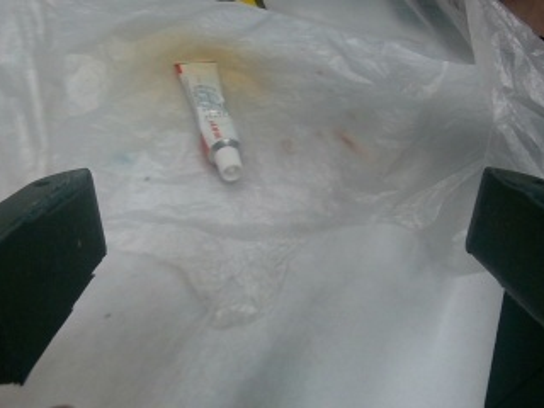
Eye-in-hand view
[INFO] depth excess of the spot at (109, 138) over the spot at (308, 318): 5.3 centimetres
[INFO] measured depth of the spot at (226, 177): 21.7 centimetres
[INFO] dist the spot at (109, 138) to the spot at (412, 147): 20.7 centimetres
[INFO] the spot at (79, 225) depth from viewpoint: 7.3 centimetres
